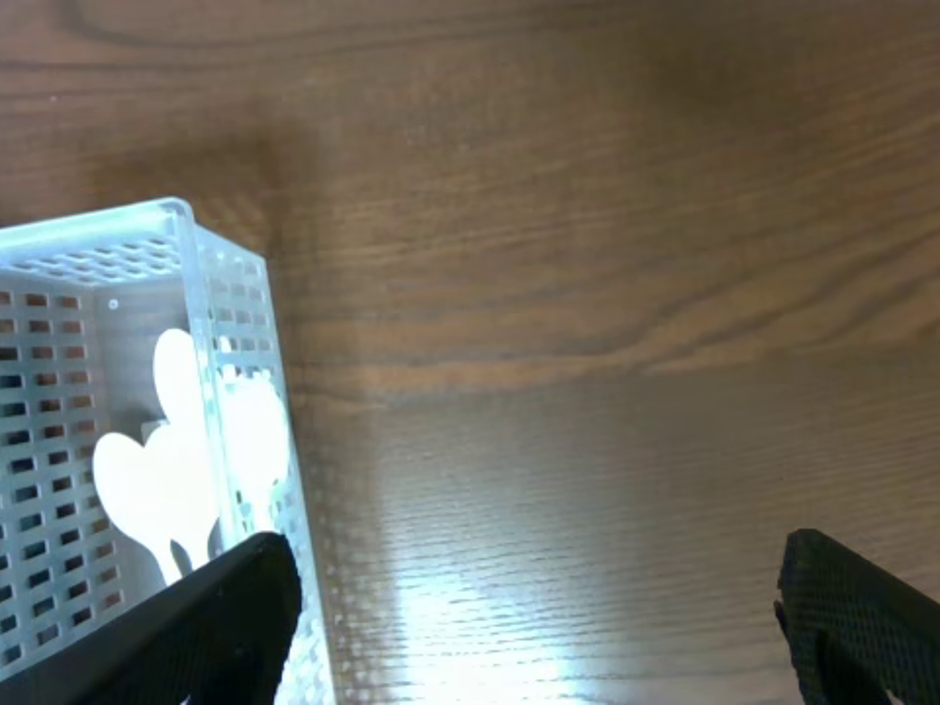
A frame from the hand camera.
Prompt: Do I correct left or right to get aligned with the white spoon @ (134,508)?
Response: left

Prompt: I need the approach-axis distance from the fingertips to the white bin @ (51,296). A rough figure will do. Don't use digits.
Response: twenty-four centimetres

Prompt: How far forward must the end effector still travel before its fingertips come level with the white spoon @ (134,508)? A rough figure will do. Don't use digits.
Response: twenty centimetres

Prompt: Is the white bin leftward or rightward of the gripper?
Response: left

